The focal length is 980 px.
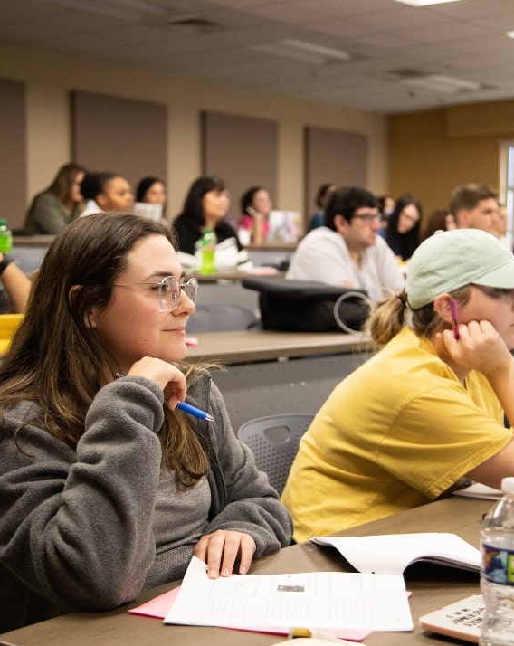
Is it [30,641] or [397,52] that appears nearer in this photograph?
[30,641]

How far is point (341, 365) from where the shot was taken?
3682 millimetres

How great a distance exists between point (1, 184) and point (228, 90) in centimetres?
347

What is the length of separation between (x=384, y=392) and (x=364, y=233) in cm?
329

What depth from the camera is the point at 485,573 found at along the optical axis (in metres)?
1.03

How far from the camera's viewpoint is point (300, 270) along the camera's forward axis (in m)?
4.95

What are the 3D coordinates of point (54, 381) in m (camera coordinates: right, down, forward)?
(-0.30, 0.09, 1.44)

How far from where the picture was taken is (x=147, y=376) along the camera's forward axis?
1.37m

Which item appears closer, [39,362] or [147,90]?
[39,362]

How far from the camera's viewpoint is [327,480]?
1935 millimetres

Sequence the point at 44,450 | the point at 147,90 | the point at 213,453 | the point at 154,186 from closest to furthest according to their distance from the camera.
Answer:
1. the point at 44,450
2. the point at 213,453
3. the point at 154,186
4. the point at 147,90

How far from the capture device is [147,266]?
151cm

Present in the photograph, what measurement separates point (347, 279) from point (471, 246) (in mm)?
3004

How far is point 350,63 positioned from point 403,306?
8544mm

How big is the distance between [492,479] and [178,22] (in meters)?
7.14

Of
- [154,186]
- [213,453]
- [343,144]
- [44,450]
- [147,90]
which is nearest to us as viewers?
[44,450]

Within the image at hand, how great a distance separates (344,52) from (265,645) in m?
9.10

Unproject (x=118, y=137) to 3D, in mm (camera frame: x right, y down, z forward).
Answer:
(-1493, -1989, 10558)

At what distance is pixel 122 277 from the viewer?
4.91 feet

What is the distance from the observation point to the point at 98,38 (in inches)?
355

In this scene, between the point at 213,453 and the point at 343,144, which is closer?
the point at 213,453

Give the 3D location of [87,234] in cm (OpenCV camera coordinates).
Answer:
(-26, -14, 151)

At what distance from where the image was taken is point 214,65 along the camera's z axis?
1035cm
